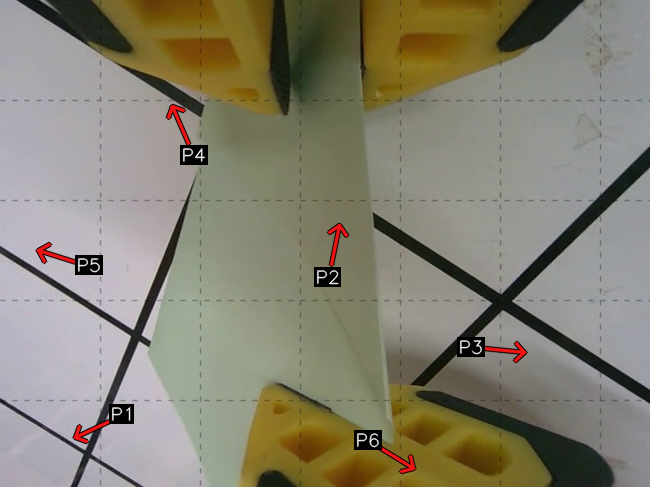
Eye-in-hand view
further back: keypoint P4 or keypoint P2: keypoint P4
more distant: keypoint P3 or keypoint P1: keypoint P1
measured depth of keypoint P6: 0.067 meters
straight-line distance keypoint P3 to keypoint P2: 0.081 meters
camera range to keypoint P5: 0.161 meters
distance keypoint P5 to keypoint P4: 0.091 meters
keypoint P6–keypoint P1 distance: 0.214 meters
